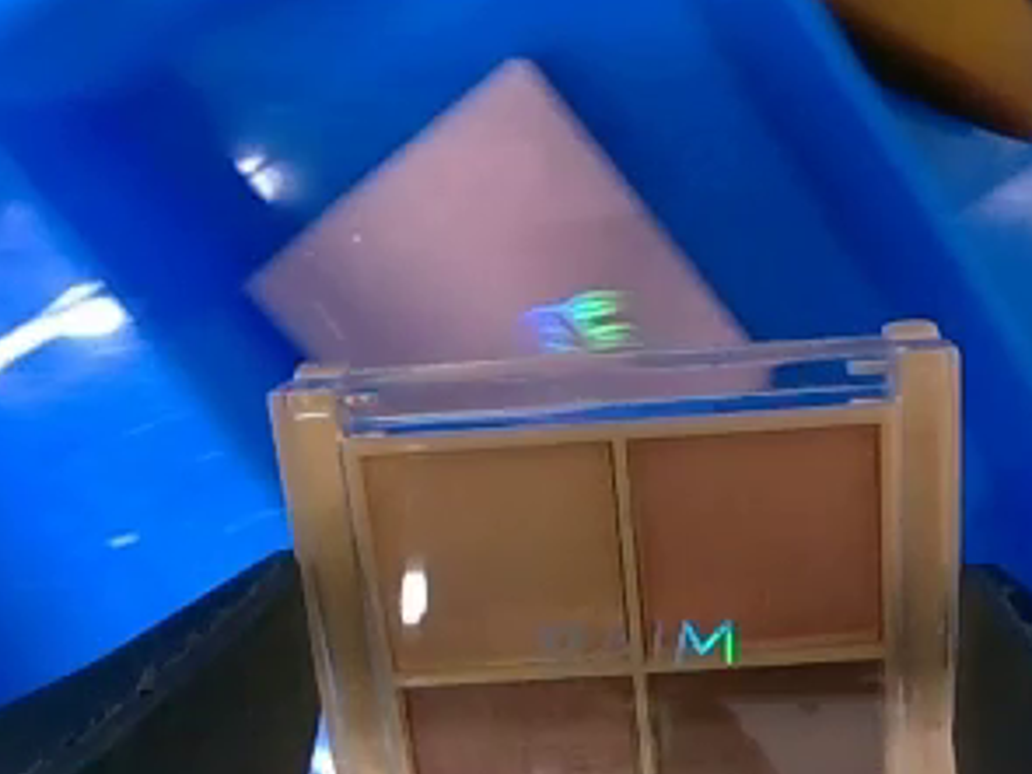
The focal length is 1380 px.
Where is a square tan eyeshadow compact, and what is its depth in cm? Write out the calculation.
Position in the image: (631, 597)
Edges: (320, 665), (952, 618)
Apparent size = √((952 - 320)² + (665 - 618)²) = 634 px
Real size ≈ 6.7 cm
Distance from the camera = focal length · real size / apparent size = 1380 · 6.7 / 634 = 14.6 cm
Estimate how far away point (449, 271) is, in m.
0.20
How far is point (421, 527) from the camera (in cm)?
14.3
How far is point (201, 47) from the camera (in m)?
0.19
